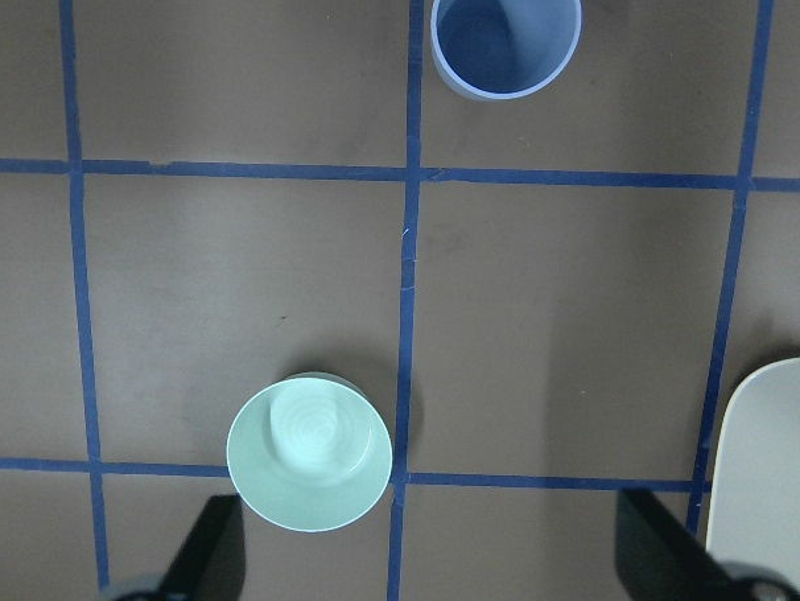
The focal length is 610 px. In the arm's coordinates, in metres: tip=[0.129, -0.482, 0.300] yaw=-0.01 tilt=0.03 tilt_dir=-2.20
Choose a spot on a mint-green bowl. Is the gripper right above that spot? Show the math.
Mint-green bowl: at (308, 452)
Spot straight below the gripper: (404, 305)
Offset right in the image ~ -0.078 m
Offset up in the image ~ -0.118 m
Image right, in the arm's axes = (cos(yaw), sin(yaw)) = (cos(-0.01), sin(-0.01)) = (1.000, -0.010)
Image up, in the arm's axes = (-sin(yaw), cos(yaw)) = (0.010, 1.000)
Move = offset right * image right + offset up * image up = -0.078 * (1.000, -0.010) + (-0.118) * (0.010, 1.000) = (-0.079, -0.117) m
Target = tip + move = (0.129, -0.482) + (-0.079, -0.117) = (0.050, -0.599) m
Distance to move = sqrt((-0.079)**2 + (-0.117)**2) = 0.141 m
Lined up (within 0.02 m)? 0.141 >= 0.02, so no
